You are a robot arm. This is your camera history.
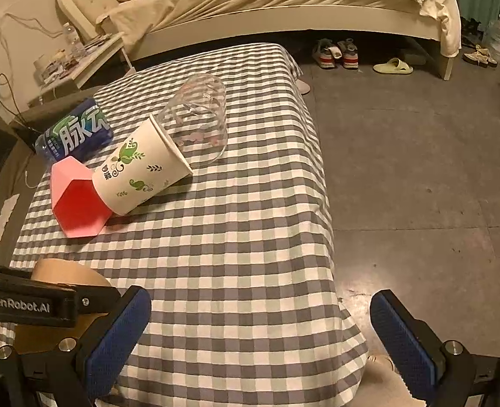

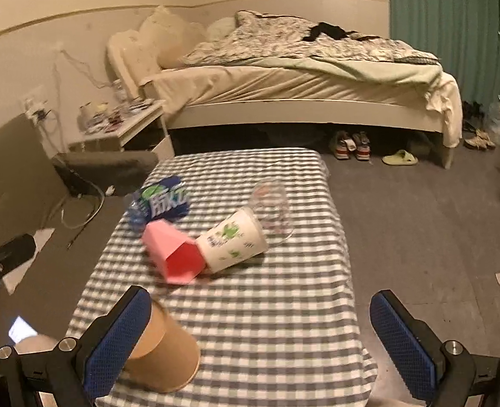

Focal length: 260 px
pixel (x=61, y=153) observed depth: 1007 mm
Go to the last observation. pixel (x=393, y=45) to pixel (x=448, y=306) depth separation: 797 mm
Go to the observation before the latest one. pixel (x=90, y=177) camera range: 221 mm
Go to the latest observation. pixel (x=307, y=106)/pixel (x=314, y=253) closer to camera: pixel (x=314, y=253)
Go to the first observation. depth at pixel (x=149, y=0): 1008 mm
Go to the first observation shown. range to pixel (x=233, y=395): 140 mm
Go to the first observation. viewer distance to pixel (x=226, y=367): 153 mm
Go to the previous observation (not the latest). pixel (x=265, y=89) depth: 324 mm
